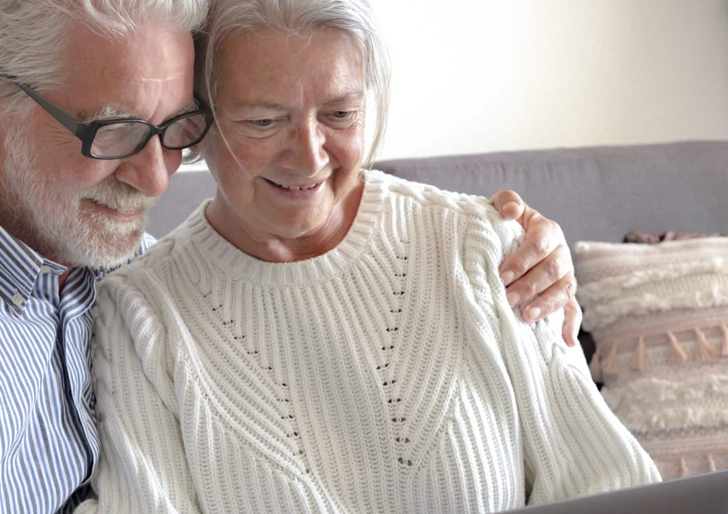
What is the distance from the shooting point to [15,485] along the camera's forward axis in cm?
124

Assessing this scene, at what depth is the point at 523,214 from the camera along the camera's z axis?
5.12ft

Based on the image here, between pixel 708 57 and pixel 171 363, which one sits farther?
pixel 708 57

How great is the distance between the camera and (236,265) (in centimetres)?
146

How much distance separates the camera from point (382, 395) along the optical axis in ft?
4.57

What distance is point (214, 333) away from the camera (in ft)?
4.66

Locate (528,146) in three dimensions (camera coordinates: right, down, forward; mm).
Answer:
(441, -294, 3294)

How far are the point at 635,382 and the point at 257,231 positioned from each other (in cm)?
98

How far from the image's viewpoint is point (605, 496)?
105 centimetres

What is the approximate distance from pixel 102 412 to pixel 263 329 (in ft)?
0.69

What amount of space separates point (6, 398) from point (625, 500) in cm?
62

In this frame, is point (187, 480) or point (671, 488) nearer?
point (671, 488)

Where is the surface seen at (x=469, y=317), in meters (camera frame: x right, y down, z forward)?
(0.12, 0.07, 1.43)

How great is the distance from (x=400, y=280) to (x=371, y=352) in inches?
4.1

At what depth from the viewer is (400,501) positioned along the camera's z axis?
1.37 metres

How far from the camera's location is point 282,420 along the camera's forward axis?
4.53 ft

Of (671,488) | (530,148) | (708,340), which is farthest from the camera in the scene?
(530,148)

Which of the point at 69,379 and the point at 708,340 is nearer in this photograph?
the point at 69,379

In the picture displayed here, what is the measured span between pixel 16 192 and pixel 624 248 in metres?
1.32

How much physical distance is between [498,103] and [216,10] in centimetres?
190

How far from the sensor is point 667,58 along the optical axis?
142 inches

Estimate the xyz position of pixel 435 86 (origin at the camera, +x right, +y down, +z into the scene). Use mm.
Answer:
(178, -422, 3063)

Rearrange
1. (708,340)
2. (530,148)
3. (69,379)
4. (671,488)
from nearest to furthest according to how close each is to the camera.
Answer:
(671,488) < (69,379) < (708,340) < (530,148)
